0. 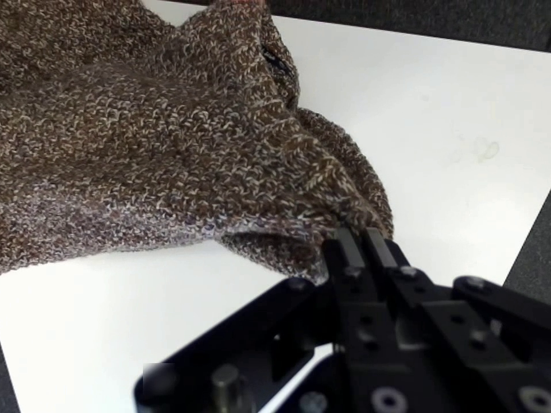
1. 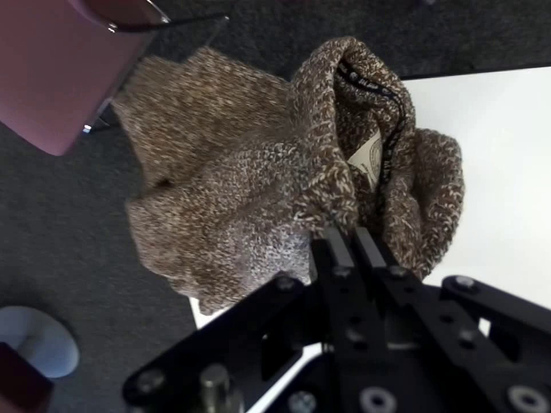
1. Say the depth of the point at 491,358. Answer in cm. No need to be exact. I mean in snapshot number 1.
8
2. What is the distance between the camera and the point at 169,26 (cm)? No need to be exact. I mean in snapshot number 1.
78
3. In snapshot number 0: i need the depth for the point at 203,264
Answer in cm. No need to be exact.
54
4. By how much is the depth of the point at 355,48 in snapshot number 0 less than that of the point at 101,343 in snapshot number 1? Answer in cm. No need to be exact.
143
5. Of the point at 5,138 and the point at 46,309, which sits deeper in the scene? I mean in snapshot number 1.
point at 46,309
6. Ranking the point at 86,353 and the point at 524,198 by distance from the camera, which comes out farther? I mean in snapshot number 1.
point at 86,353
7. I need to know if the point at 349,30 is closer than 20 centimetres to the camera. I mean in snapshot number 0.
no
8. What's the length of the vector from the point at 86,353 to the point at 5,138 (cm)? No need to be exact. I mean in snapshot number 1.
107
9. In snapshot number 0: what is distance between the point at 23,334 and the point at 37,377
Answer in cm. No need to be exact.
9
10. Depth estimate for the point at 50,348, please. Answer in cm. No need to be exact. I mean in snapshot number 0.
60
